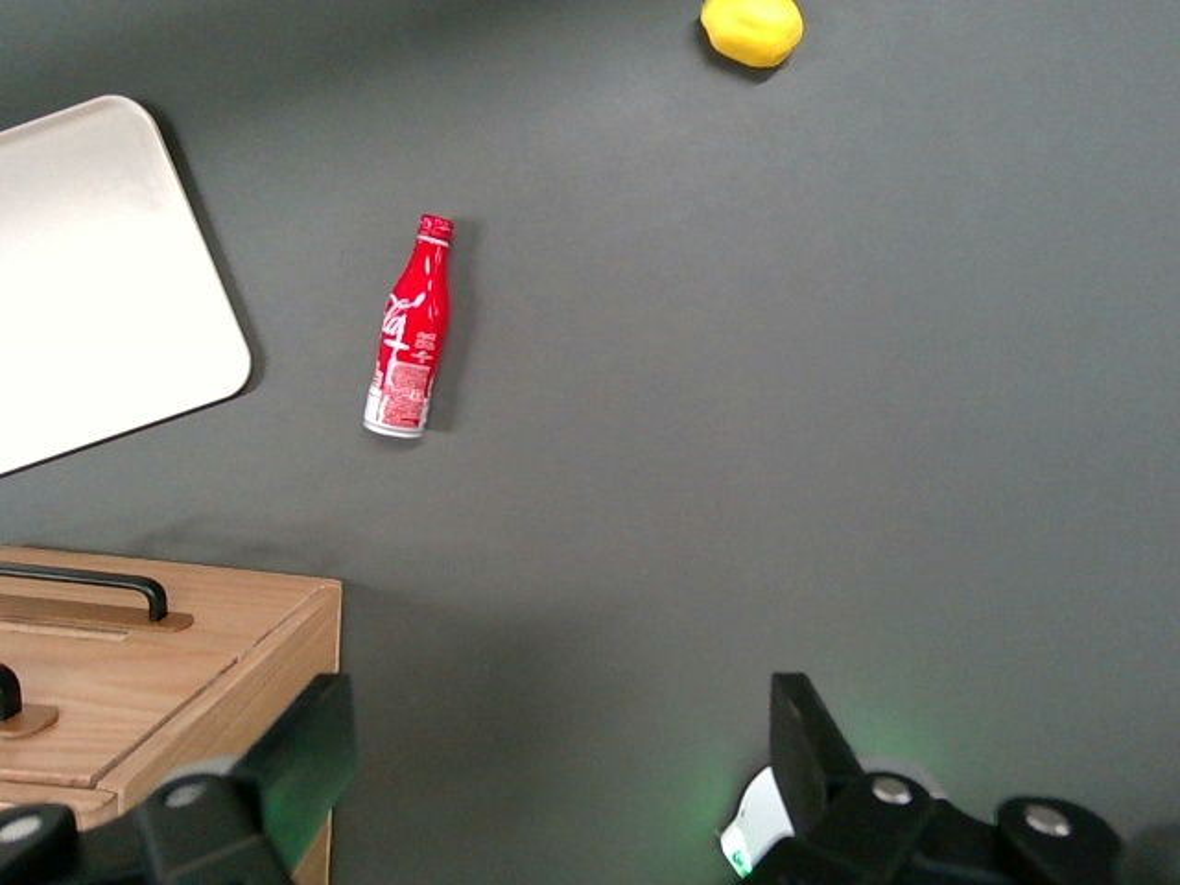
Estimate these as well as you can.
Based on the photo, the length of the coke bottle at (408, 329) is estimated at 18.8 cm.
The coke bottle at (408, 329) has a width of 5.3 cm.
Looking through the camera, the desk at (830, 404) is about 64.3 cm away.
